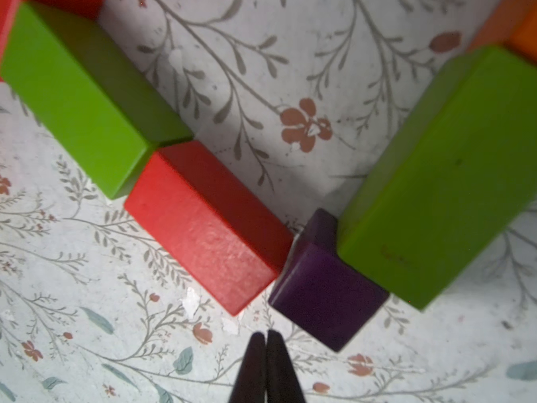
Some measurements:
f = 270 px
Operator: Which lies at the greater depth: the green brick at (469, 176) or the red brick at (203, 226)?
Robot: It's the red brick.
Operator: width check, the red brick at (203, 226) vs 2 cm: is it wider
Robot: Yes.
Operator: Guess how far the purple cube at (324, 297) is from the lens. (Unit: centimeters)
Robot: Maybe 8.8 cm.
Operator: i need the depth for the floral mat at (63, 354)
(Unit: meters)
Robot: 0.188 m from the camera.
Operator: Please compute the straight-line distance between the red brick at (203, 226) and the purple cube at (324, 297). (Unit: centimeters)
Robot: It's about 4.6 cm.
